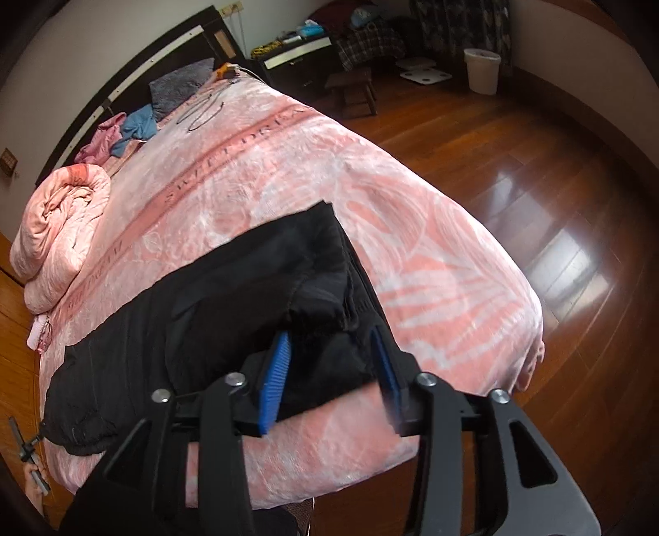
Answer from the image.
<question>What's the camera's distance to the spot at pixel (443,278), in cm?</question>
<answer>20.8</answer>
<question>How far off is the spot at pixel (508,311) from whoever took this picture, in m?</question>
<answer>0.178</answer>
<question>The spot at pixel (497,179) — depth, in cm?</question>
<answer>77.7</answer>
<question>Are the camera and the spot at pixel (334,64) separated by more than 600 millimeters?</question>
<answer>yes</answer>
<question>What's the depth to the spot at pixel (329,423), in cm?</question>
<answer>17.6</answer>
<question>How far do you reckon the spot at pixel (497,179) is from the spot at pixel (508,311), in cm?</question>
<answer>86.7</answer>
